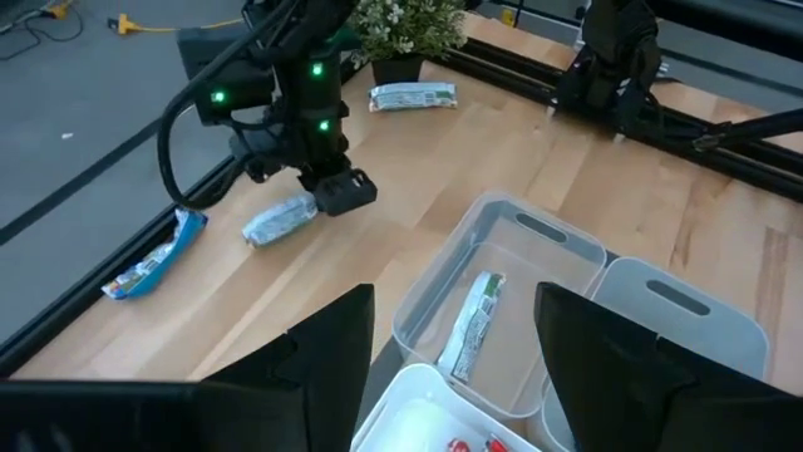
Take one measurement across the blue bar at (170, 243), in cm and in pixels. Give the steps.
Real size ≈ 12.8 cm
Endpoints: (117, 300), (201, 212)
Size in the image = √((201 - 117)² + (300 - 212)²) = 122 px
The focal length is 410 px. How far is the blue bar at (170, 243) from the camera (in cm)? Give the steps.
Distance from the camera = focal length · real size / size in the image = 410 · 12.8 / 122 = 43.0 cm
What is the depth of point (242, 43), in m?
0.315
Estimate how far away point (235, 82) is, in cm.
33.3
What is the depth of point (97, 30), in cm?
232.2
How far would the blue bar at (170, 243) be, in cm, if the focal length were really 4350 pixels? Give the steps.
Distance from the camera = focal length · real size / size in the image = 4350 · 12.8 / 122 = 456.4 cm
